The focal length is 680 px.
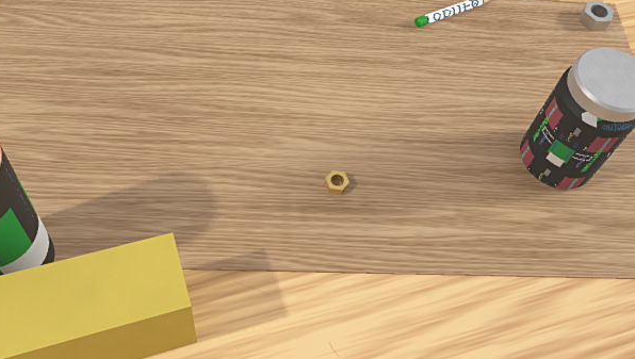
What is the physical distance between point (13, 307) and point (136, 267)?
70 millimetres

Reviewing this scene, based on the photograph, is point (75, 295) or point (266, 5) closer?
point (75, 295)

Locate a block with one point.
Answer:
(80, 315)

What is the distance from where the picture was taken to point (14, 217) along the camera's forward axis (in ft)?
1.286

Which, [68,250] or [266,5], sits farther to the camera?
[266,5]

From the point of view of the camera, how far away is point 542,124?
509 mm

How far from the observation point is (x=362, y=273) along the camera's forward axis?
49.3 cm

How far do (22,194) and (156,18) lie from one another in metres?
0.246

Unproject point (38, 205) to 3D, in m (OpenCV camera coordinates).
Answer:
(-0.201, 0.018, 0.493)

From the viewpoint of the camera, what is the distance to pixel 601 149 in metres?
0.488

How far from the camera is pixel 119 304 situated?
0.393 metres

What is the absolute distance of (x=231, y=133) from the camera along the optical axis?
540 mm

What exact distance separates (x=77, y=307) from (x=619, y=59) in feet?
1.284

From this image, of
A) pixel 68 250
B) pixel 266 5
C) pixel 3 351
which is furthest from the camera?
pixel 266 5

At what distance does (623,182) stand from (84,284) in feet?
1.373

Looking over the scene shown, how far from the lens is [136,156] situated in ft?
1.710

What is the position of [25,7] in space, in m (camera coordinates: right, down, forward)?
(-0.252, -0.148, 0.585)

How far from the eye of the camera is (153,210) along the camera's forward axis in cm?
50.0

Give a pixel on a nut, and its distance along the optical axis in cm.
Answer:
(337, 177), 52.4 cm
